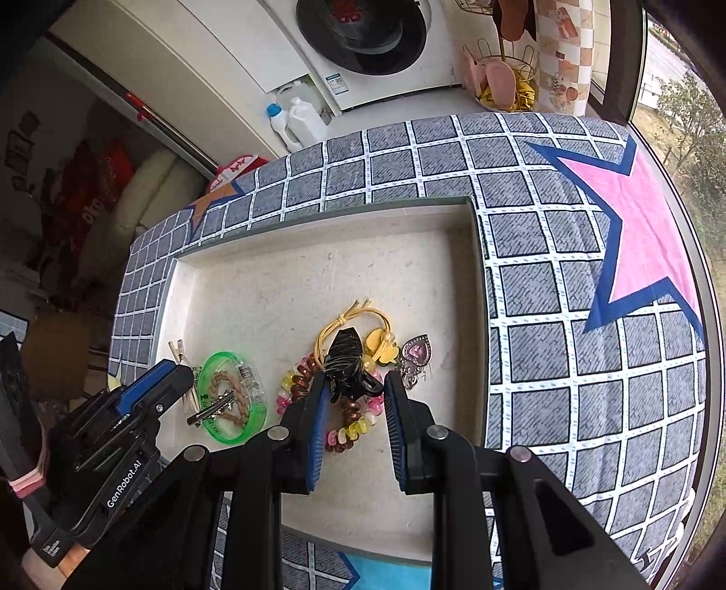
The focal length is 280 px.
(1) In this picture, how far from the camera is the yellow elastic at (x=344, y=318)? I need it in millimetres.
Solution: approximately 183mm
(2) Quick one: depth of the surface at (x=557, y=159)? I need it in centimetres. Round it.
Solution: approximately 17cm
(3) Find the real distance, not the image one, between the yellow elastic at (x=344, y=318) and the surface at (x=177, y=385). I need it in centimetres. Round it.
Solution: approximately 12cm
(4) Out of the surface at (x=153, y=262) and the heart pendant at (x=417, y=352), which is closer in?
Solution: the heart pendant at (x=417, y=352)
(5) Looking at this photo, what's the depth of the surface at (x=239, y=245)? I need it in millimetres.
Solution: approximately 228mm
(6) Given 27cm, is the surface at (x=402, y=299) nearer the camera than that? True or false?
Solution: true
